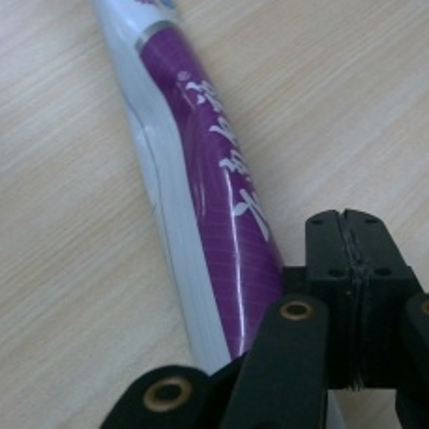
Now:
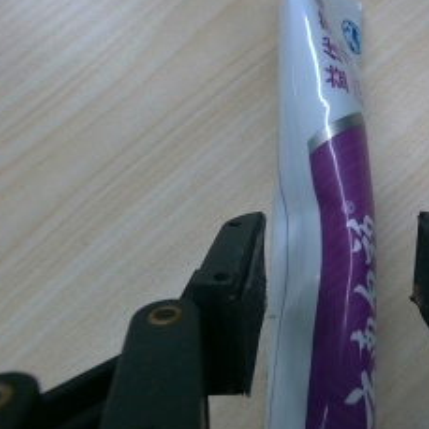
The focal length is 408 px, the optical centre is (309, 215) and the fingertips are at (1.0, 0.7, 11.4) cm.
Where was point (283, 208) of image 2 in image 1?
[136, 117]
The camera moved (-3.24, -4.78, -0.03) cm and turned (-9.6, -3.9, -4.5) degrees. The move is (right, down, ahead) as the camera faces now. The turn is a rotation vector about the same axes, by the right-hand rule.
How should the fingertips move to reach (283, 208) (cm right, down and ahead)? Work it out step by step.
Match in image 1: (136, 117)
Lens distortion: small
With the camera's turn undone = (136, 117) rotated by (9.6, 3.9, 4.5) degrees = (170, 32)
Shift in y = 32 - 208 = -176 px
Pixels from centre = 32 - 215 = -183 px
Depth = (focal length * move down - pixels from centre * move ahead) / shift = (408 * (-4.78) - (-183) * (-0.03)) / (-176) = (-1950.24 - 5.49) / (-176) = -1955.73 / (-176) = 11.1 cm
Right of the camera = (x - centre x) * depth / focal length = (283 - 309) * 11.1 / 408 = -0.7 cm
Down from the camera = (y - centre y) * depth / focal length = (208 - 215) * 11.1 / 408 = -0.2 cm
From the fingertips = (right, down, depth) - fingertips = (-0.7, -0.2, 11.1) - (1.0, 0.7, 11.4) = (-1.7, -0.9, -0.3) cm
Would closing now pinch that exact spot? yes
